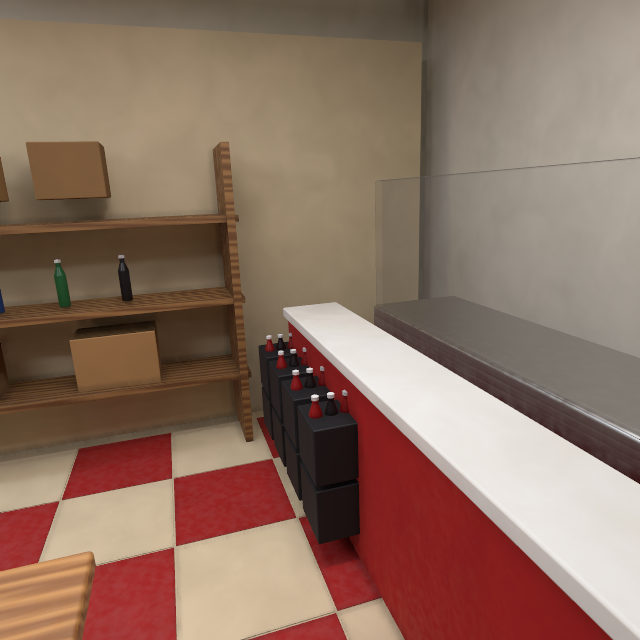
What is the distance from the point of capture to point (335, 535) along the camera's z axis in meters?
2.059

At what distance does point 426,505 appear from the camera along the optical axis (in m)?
1.447

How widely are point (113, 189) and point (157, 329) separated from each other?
3.115ft

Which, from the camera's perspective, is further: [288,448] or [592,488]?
[288,448]

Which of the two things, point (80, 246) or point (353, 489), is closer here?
point (353, 489)

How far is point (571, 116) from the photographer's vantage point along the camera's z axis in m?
2.480

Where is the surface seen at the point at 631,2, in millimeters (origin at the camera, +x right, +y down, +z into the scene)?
(1374, -1401, 2108)

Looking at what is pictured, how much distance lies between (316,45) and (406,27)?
88.4 centimetres

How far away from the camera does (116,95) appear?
2.897 meters

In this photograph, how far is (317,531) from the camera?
2037 mm

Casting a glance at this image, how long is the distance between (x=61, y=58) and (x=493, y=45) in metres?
2.596

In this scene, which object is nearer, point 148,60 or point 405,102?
point 148,60

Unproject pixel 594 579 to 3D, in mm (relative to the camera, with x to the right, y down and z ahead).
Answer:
(491, 464, 855)

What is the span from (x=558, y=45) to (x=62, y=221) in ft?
9.810

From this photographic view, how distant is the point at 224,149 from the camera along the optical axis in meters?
2.722

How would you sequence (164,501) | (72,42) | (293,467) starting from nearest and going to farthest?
(293,467), (164,501), (72,42)

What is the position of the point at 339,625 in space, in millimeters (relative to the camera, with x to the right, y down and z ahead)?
(74, 1160, 1814)

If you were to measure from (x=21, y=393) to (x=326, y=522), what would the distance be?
2.084 m

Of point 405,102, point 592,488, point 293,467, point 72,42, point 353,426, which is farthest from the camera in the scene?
point 405,102

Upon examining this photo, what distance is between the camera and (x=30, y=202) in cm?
289.2

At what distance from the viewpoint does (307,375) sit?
91.94 inches

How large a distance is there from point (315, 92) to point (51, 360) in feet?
8.225

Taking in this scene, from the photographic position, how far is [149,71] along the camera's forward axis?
2.919 meters
